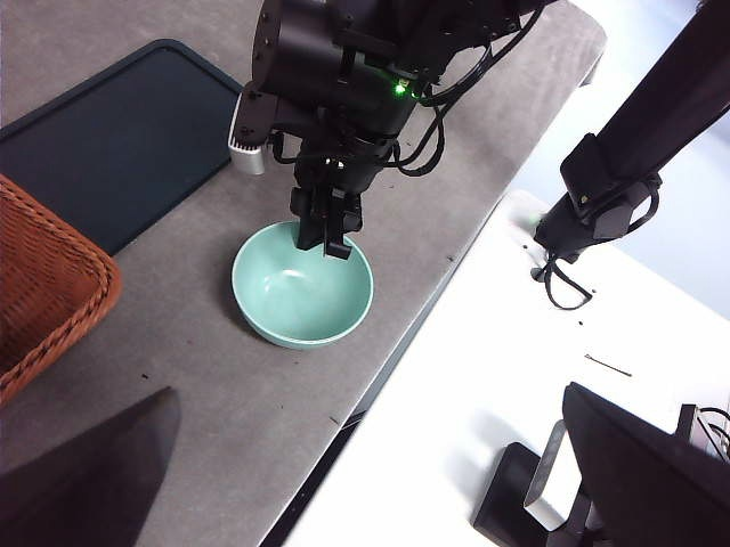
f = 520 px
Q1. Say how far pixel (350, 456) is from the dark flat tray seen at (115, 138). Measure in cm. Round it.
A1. Just about 38 centimeters.

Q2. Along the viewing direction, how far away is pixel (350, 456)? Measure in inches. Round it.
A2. 17 inches, roughly.

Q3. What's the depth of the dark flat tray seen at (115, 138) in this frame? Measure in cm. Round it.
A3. 51 centimeters from the camera.

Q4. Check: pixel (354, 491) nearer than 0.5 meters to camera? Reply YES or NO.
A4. YES

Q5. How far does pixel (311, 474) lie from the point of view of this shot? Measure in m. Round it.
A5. Looks like 0.42 meters.

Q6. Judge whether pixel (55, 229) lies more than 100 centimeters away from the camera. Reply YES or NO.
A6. NO

